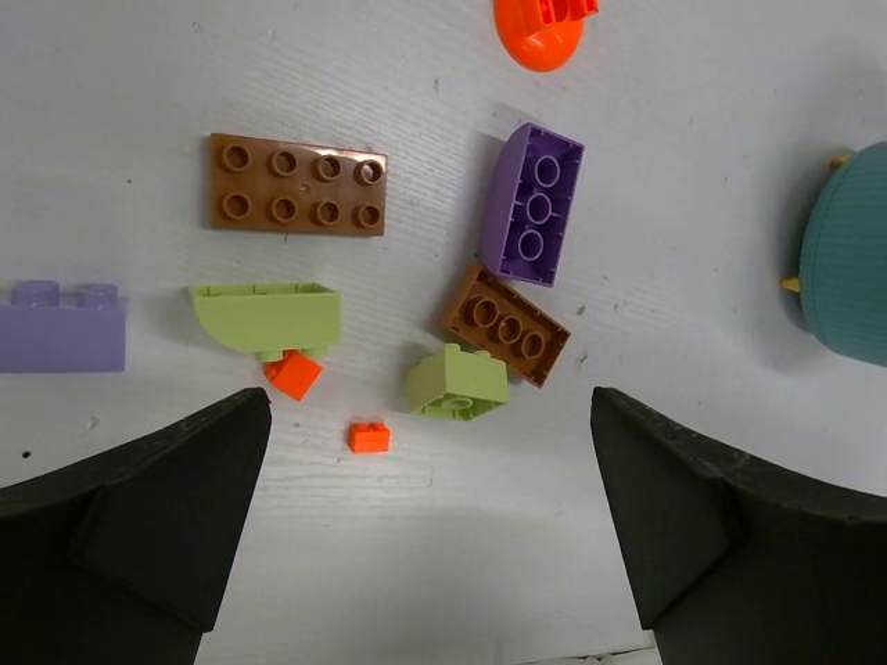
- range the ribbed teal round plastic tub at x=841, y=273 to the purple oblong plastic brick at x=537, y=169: 0.210 m
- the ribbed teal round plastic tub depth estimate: 0.310 m
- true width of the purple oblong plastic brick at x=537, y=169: 0.036 m
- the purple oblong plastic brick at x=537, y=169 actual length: 0.063 m
